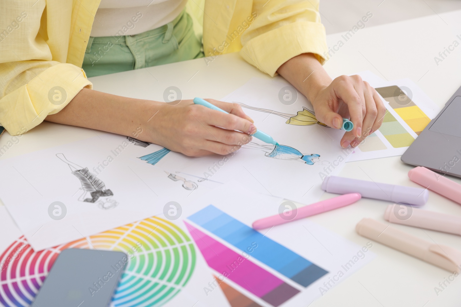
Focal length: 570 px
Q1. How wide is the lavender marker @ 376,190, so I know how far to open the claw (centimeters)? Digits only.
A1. 1.6

